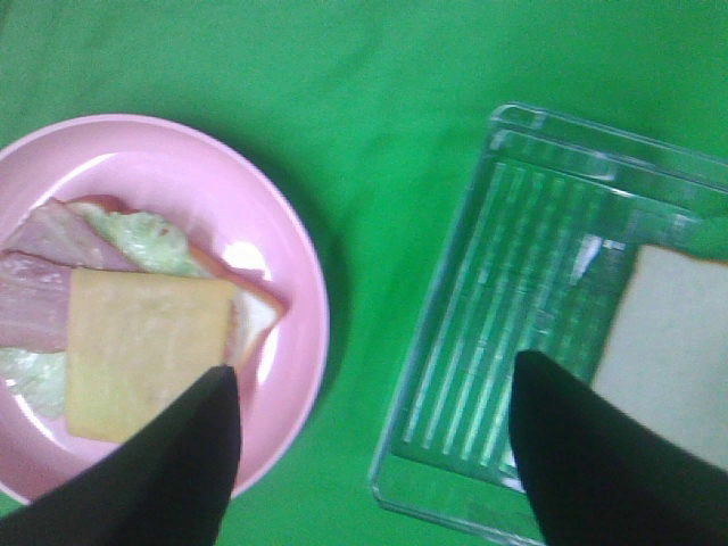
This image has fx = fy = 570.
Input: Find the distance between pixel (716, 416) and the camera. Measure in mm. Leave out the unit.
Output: 290
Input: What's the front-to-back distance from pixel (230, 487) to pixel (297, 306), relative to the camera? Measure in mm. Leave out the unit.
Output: 196
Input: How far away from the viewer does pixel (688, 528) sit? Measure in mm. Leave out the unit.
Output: 61
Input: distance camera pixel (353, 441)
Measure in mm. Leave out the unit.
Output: 320
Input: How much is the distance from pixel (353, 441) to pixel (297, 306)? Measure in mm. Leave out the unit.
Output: 84
